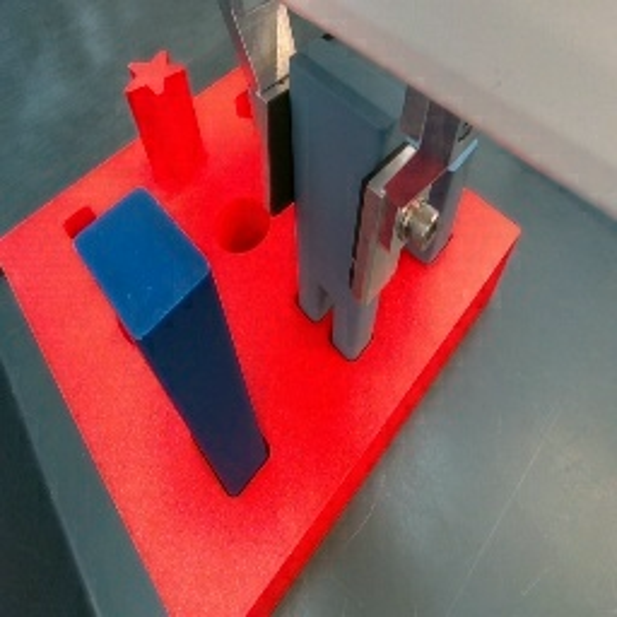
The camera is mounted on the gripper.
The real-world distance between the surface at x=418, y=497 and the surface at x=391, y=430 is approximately 3.6 centimeters.
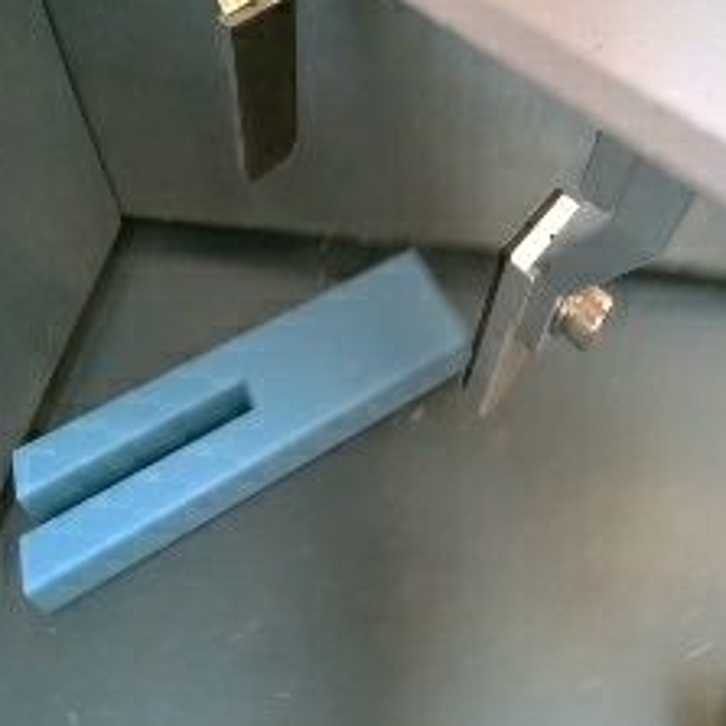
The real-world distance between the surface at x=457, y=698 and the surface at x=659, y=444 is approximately 9.8 centimeters.
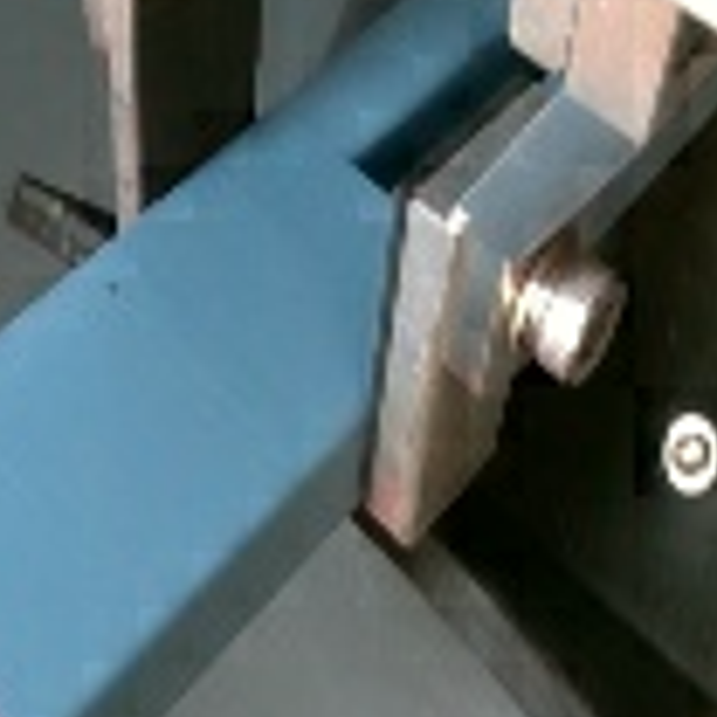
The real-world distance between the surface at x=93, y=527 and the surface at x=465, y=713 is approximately 10.9 centimeters.
